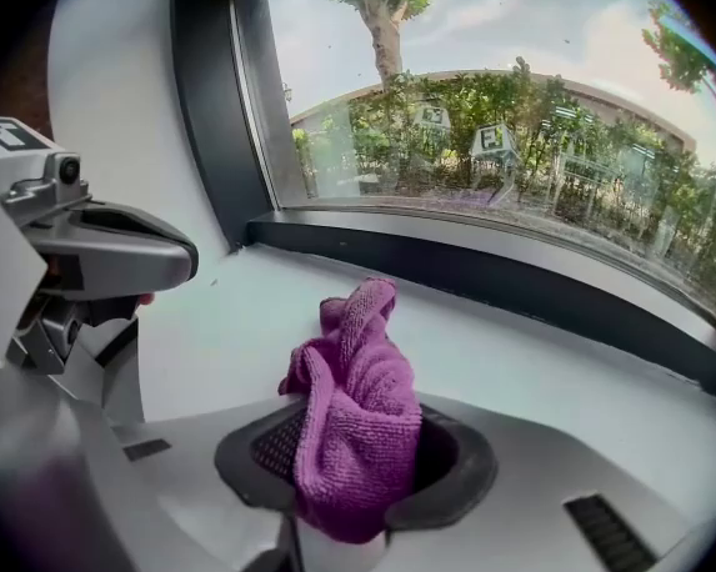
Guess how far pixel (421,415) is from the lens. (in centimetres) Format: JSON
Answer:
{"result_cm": 6.7}
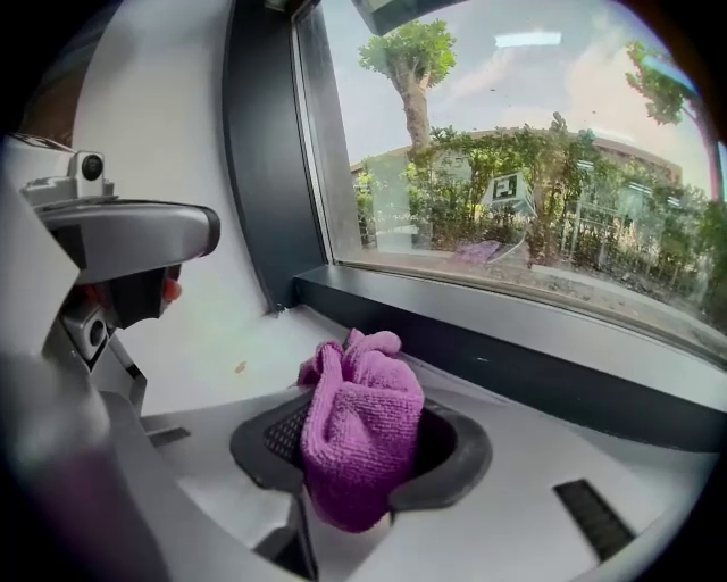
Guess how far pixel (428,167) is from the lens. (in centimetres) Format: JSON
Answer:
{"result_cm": 16.1}
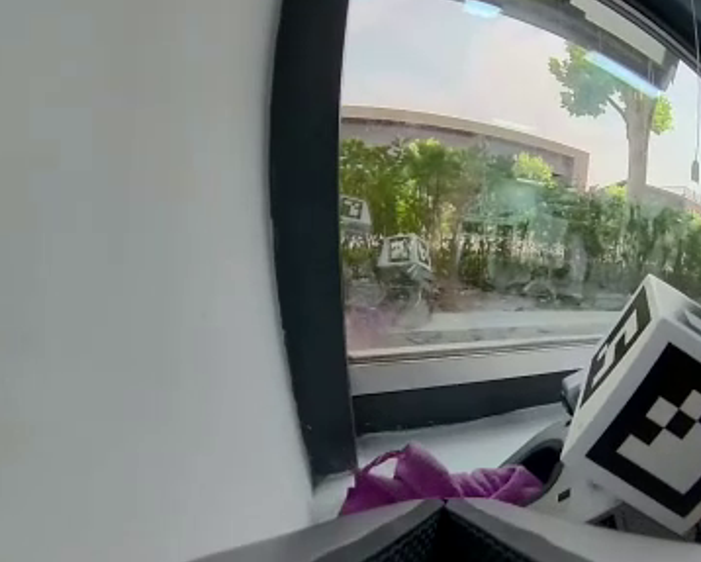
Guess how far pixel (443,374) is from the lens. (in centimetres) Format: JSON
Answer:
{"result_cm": 30.4}
